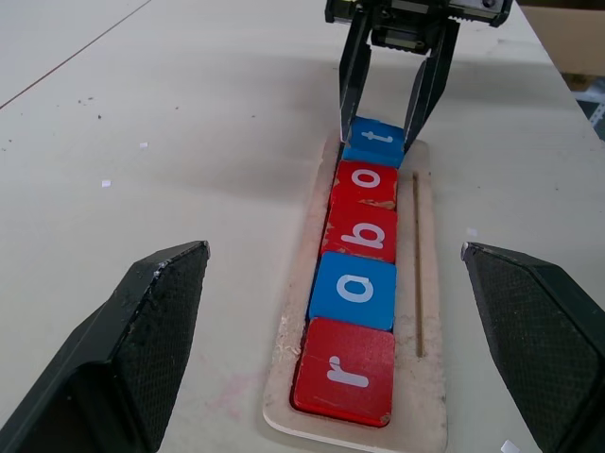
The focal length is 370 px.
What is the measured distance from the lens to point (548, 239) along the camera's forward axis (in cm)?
18.4

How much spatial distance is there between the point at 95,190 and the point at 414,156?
0.176 metres

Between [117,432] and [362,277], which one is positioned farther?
[362,277]

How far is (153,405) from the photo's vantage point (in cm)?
6.8

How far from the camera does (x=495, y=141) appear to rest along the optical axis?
0.240m

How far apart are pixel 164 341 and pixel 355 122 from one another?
0.169 metres

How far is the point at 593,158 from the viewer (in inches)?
9.23

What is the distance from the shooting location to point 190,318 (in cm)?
8.8

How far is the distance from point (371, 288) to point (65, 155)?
18.7cm

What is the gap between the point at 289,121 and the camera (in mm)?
244

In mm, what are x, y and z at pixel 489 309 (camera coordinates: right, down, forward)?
(44, 19, 88)

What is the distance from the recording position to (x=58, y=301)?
5.88 inches

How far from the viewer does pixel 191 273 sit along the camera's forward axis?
90 mm

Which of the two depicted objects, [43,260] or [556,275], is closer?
[556,275]

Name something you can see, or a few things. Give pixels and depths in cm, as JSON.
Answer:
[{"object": "wooden tray", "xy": [425, 283], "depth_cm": 15.6}]

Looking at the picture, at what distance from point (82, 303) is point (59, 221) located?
0.052 m

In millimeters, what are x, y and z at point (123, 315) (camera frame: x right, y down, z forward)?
(-31, 15, 64)

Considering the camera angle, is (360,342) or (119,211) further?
(119,211)
